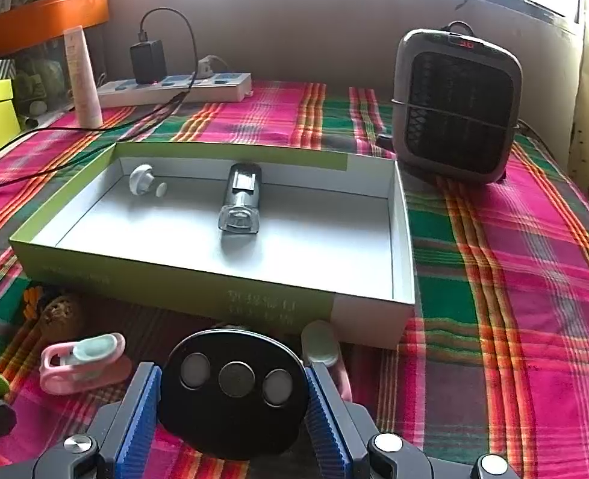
the spot at (281, 20) or the spot at (506, 251) farther away = the spot at (281, 20)
the spot at (333, 411) or the spot at (459, 318) farther away = the spot at (459, 318)
the spot at (28, 40) or the spot at (237, 180) farther away = the spot at (28, 40)
the spot at (62, 124)–the spot at (28, 40) distance = 19.3 centimeters
